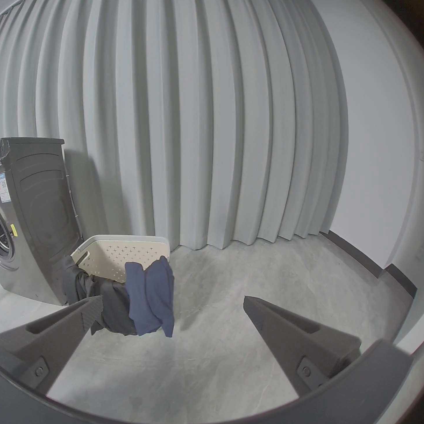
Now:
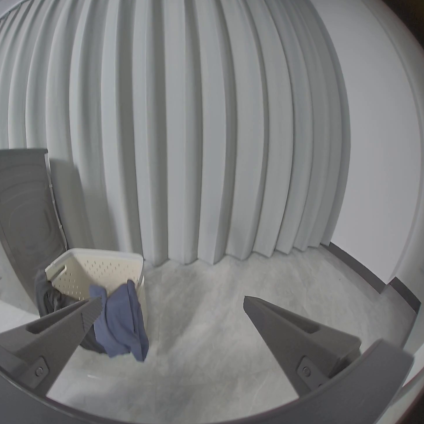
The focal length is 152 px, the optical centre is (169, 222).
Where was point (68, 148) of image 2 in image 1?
[82, 139]
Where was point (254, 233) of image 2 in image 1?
[259, 220]
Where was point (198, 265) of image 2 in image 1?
[209, 250]
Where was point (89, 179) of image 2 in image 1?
[105, 169]
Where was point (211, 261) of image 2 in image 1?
[220, 247]
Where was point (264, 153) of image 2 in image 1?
[269, 146]
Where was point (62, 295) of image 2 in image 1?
[94, 277]
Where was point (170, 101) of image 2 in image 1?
[183, 96]
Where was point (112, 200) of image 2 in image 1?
[127, 190]
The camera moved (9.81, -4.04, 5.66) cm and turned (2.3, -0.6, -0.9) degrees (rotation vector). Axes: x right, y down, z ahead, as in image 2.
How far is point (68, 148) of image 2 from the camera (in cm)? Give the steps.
Match in image 1: (82, 139)
Lens distortion: too large to triangulate
Estimated depth ≈ 79.7 cm
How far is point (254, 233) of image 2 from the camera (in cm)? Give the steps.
Match in image 1: (259, 220)
Lens distortion: too large to triangulate
Estimated depth ≈ 101.3 cm
